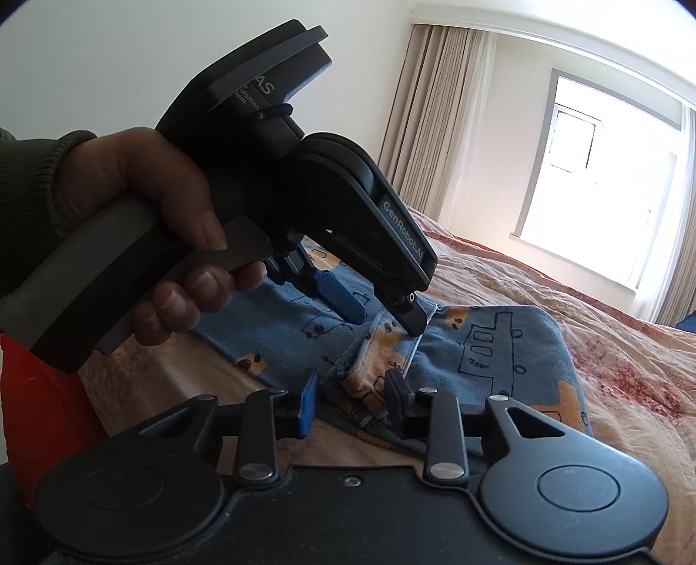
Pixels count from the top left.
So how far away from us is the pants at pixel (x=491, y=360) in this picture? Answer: 0.189 metres
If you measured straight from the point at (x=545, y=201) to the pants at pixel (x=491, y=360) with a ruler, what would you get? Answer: 3.204 metres
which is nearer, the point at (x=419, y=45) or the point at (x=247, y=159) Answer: The point at (x=247, y=159)
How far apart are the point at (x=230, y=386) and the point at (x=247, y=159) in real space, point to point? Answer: 0.112 metres
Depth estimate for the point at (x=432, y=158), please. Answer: 2.515 metres
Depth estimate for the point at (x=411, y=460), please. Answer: 0.134 metres
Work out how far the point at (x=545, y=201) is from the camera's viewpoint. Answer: 2.653 metres
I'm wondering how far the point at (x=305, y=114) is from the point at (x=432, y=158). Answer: 1.208 metres
